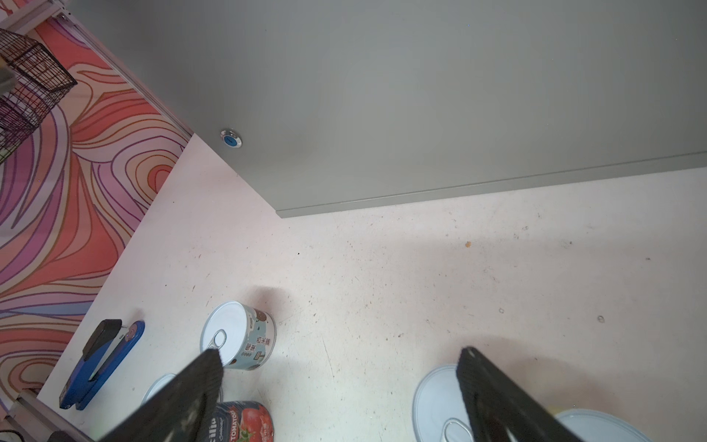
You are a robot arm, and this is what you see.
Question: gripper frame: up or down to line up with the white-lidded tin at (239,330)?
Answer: down

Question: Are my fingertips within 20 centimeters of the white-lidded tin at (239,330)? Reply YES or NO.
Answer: NO

